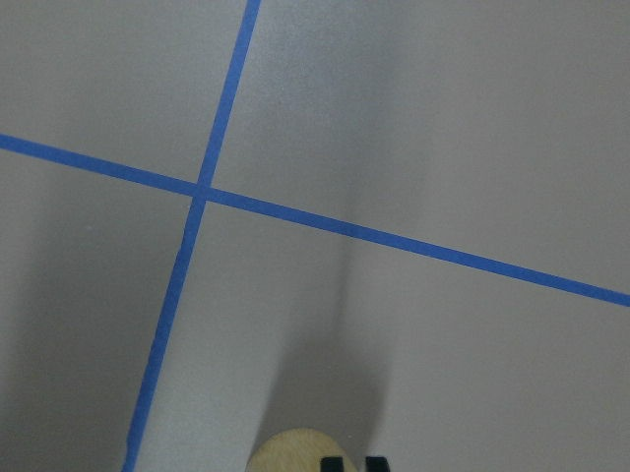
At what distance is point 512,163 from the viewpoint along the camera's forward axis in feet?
1.23

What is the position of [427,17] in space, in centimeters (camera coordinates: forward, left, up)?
(37.3, -9.1, 17.9)

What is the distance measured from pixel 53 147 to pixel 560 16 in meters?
0.42

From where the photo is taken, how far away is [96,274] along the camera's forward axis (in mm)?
317

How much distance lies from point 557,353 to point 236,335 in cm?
25.7

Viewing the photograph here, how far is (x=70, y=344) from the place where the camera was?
1.020ft

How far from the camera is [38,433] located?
303 millimetres

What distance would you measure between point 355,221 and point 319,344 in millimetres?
97

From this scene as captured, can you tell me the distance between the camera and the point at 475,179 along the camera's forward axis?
14.49 inches

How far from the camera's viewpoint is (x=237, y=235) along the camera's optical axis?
335 mm

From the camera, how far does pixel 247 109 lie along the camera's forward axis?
343 millimetres

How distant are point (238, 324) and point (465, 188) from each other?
0.21 metres

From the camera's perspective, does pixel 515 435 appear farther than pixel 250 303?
Yes

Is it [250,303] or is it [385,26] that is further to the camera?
[385,26]

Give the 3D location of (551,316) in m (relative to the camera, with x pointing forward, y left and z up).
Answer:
(0.369, -0.191, -0.066)

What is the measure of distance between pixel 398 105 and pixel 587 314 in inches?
9.10

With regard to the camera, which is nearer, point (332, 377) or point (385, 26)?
point (332, 377)

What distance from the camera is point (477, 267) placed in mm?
362

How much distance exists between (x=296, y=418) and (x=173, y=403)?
88 mm

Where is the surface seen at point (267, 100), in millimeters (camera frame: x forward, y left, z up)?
(346, 37, 102)

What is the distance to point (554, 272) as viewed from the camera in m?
0.37
